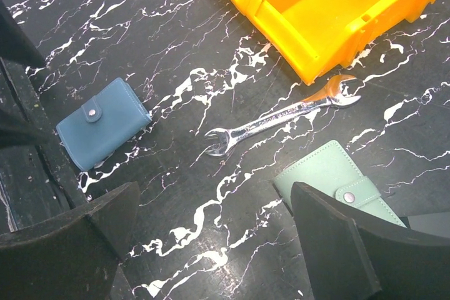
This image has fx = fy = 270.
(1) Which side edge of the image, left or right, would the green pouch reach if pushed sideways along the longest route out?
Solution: left
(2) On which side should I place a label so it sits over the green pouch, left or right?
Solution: right
